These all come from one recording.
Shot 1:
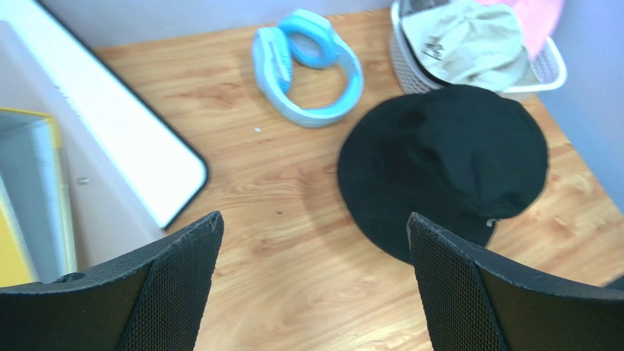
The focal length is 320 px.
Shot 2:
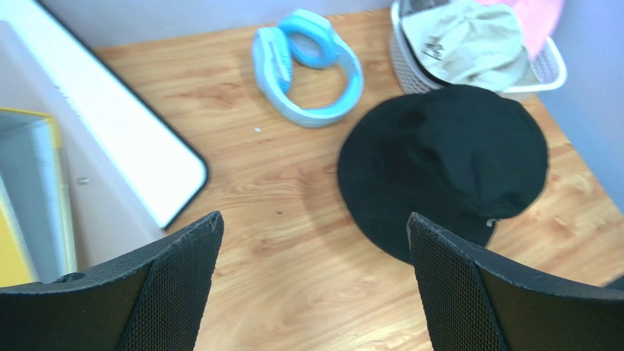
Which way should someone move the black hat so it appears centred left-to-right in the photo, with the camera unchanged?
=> left
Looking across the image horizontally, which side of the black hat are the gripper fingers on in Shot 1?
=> left
